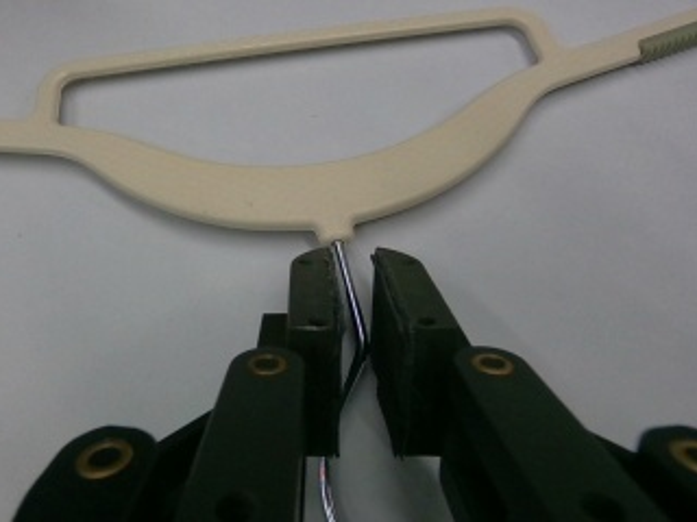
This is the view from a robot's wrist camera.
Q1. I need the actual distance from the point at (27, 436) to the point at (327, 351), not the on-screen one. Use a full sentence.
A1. Measured point to point, the point at (27, 436) and the point at (327, 351) are 7.3 centimetres apart.

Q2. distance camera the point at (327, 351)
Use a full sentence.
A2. From the viewpoint of this photo, the point at (327, 351) is 7.3 centimetres away.

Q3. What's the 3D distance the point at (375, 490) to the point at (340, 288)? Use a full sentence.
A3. The straight-line distance between the point at (375, 490) and the point at (340, 288) is 4.1 centimetres.

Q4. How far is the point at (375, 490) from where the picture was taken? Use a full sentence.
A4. The point at (375, 490) appears at a camera distance of 9.5 centimetres.

